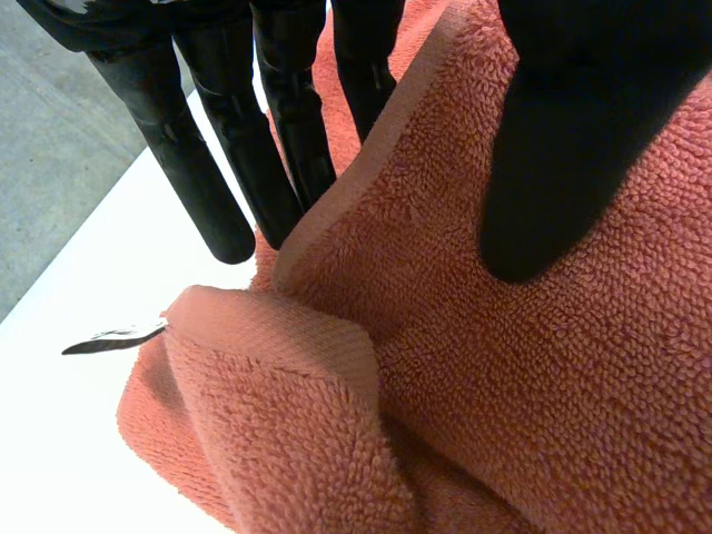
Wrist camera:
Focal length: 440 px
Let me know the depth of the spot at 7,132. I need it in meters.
0.505 m.

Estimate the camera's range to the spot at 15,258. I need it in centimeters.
53.0 cm.

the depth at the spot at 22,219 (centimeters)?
52.9 cm.

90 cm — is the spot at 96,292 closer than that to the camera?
Yes.

